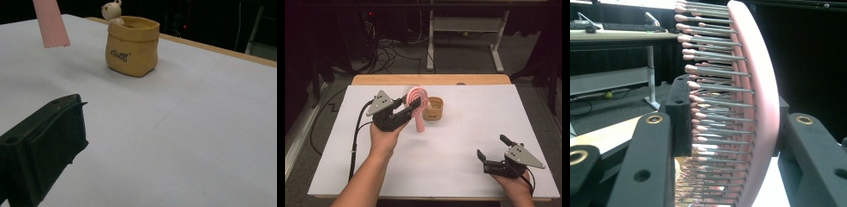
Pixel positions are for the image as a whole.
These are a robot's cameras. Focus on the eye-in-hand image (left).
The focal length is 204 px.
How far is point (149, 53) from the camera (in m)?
0.309
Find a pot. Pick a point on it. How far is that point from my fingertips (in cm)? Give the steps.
Where the fingertips would meet: pixel (182, 107), depth ~ 11.2 cm
Pot: pixel (132, 46), depth ~ 29.2 cm
Forward = object depth - fingertip depth = 29.2 - 11.2 = 18.0 cm
Right of the fingertips ~ -5.7 cm
Down from the fingertips ~ -7.7 cm
Straight-line distance = sqrt(forward**2 + right**2 + down**2) = sqrt(18.0**2 + (-5.7)**2 + (-7.7)**2) = 20.4 cm
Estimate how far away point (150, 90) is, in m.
0.290
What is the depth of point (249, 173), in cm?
18.2
